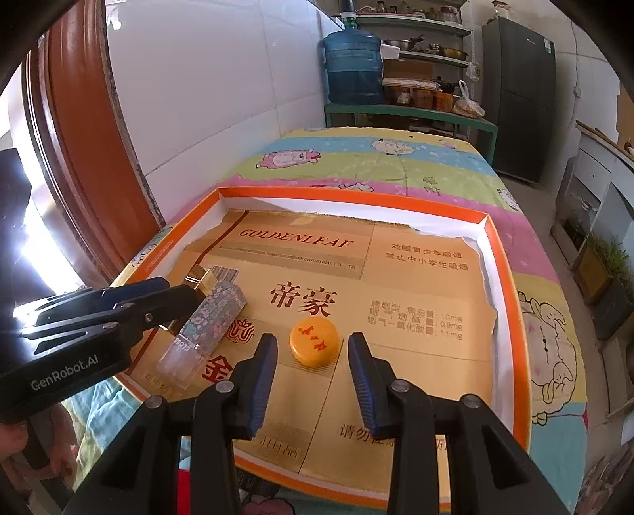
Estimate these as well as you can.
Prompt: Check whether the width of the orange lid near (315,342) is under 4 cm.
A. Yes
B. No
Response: A. Yes

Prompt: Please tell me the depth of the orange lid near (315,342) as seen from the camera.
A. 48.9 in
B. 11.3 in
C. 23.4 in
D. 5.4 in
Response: D. 5.4 in

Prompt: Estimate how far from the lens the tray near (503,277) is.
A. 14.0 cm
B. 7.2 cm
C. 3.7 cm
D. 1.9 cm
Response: A. 14.0 cm

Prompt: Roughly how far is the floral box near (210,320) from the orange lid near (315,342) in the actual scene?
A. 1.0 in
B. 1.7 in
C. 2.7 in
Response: C. 2.7 in

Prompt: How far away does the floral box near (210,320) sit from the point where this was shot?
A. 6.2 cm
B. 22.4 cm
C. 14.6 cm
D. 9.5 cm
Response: C. 14.6 cm

